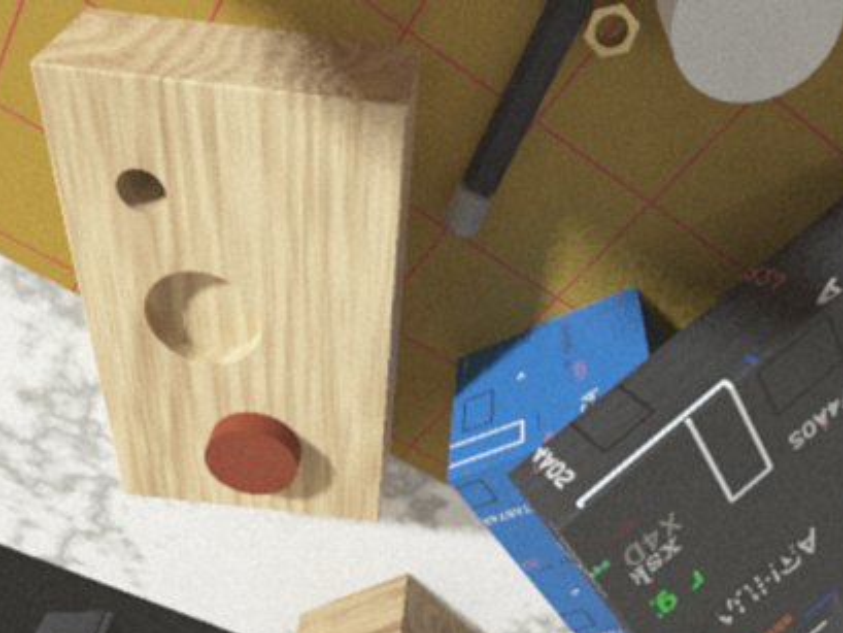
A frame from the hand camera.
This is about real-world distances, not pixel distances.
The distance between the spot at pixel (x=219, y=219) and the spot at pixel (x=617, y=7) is 9.0 cm.
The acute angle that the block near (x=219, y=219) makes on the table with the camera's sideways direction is 86°.
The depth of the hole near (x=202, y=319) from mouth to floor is 0.6 cm.
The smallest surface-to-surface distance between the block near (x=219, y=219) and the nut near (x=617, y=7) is 3.4 cm.
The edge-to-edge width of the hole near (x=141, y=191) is 1.0 cm.
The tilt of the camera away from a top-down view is 38°.
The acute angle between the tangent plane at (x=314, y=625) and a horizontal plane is 90°.
